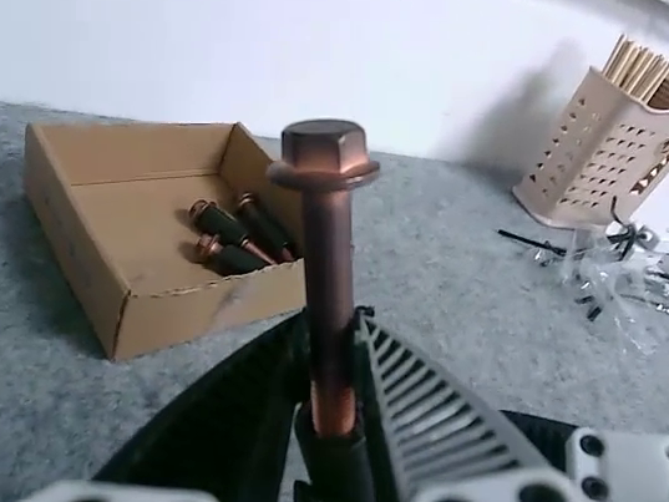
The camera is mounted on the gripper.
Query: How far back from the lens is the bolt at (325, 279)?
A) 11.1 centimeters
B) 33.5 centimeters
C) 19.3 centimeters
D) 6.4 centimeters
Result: A
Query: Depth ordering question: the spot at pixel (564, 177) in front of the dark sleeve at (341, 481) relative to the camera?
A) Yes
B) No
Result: B
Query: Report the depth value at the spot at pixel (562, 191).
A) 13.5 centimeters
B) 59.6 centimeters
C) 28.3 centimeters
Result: B
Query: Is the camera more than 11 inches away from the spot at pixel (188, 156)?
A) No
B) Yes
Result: B
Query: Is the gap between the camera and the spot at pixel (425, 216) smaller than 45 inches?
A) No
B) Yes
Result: B
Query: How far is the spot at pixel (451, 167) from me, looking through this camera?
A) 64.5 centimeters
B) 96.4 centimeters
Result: A
